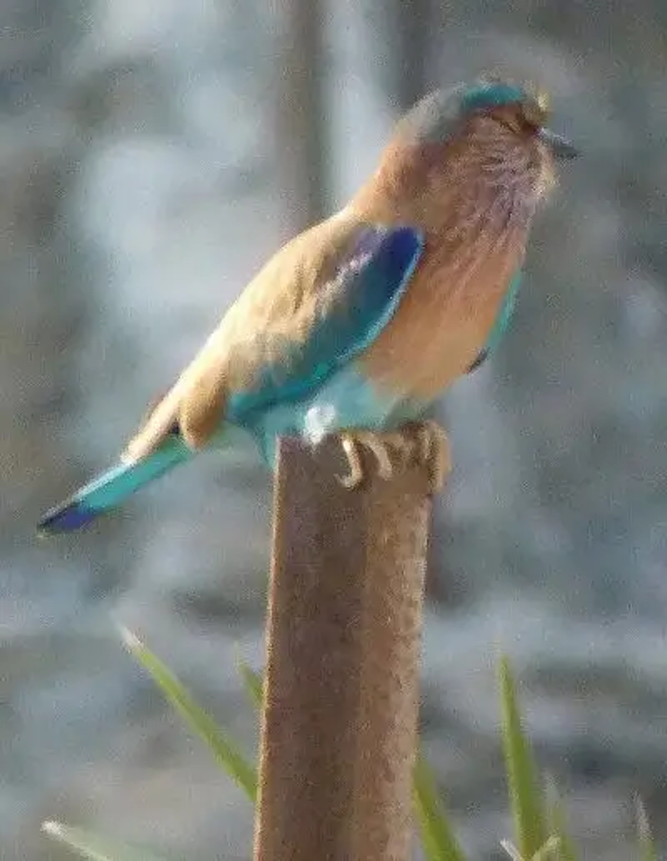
What's the distance to the indian roller from the camera position? Tell me briefly. Approximately 71.2 centimeters.
Edge to edge, how wide is the indian roller? Tell me briefly. 11.0 centimeters or so.
